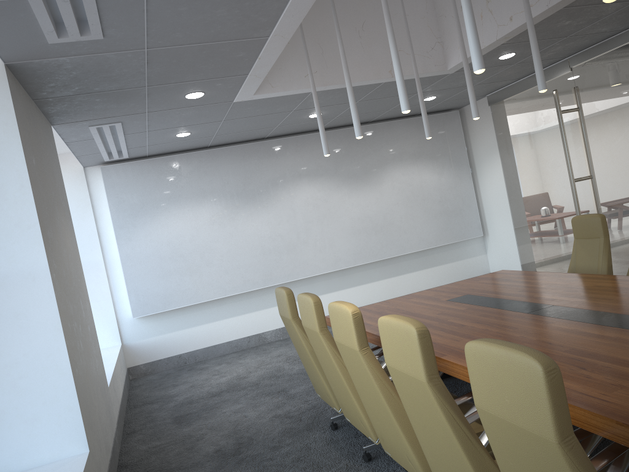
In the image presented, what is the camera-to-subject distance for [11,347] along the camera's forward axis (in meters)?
3.90

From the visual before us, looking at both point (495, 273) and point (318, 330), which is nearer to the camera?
point (318, 330)

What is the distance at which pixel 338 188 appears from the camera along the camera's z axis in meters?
9.75

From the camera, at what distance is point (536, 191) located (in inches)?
358

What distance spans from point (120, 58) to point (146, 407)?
4573 millimetres

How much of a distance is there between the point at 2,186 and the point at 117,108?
6.77ft

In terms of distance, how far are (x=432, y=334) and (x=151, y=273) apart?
19.0 feet

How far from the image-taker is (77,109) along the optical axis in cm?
547

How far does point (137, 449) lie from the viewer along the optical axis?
559 centimetres

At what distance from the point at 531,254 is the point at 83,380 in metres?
7.70

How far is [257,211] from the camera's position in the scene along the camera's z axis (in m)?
9.31

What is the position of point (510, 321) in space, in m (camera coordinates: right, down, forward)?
(1.47, 0.65, 4.10)

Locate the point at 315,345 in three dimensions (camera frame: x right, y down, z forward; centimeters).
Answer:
(1, 84, 421)

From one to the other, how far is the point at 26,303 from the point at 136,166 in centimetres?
514

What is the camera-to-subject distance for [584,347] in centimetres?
318

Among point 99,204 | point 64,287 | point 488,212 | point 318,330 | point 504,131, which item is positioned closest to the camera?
point 318,330

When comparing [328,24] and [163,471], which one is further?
[328,24]

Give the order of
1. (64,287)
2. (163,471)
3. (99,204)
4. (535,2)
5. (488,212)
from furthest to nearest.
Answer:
(488,212) > (99,204) > (535,2) > (163,471) > (64,287)

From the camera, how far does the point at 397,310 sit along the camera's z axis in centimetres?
540

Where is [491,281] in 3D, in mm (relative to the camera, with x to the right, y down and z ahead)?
(1926, 497, 5921)

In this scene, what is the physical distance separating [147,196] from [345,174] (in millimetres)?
3434

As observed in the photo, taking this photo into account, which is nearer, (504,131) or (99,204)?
(99,204)

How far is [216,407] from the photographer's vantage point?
6457 mm
